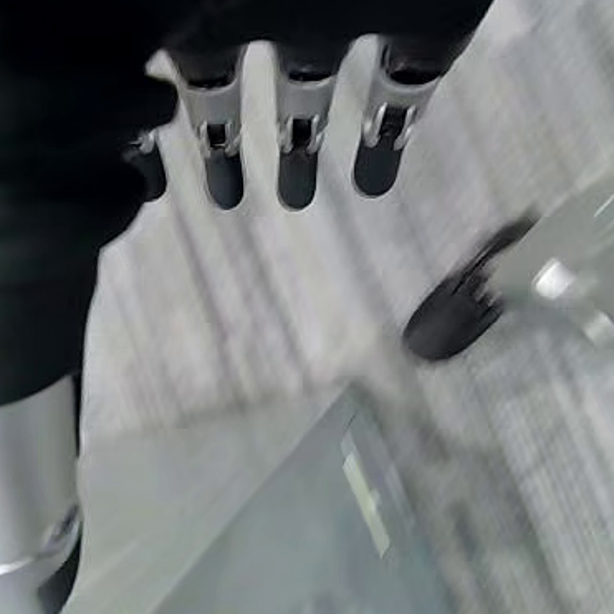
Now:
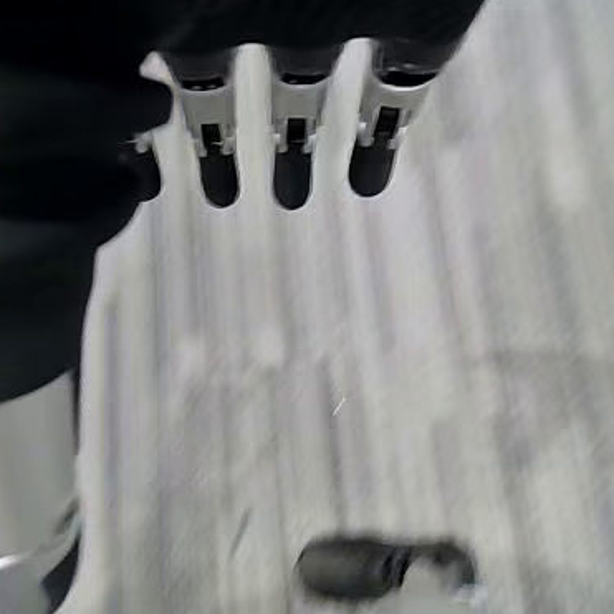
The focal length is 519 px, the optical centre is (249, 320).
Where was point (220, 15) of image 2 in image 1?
on the gripper
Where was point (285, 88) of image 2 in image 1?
on the gripper
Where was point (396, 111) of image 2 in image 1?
on the gripper
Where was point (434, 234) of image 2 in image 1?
out of view
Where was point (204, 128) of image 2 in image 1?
on the gripper
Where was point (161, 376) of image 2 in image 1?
hidden
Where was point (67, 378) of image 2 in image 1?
on the gripper
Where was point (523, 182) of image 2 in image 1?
out of view
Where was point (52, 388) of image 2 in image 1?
on the gripper
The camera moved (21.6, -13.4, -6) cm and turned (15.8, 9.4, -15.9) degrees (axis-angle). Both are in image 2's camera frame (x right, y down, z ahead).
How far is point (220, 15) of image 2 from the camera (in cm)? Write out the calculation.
Match in image 1: it moves with the camera, so can't triangulate
Estimated depth: about 7.8 cm
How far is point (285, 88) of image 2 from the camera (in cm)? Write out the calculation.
Match in image 1: it moves with the camera, so can't triangulate
Estimated depth: about 13.7 cm
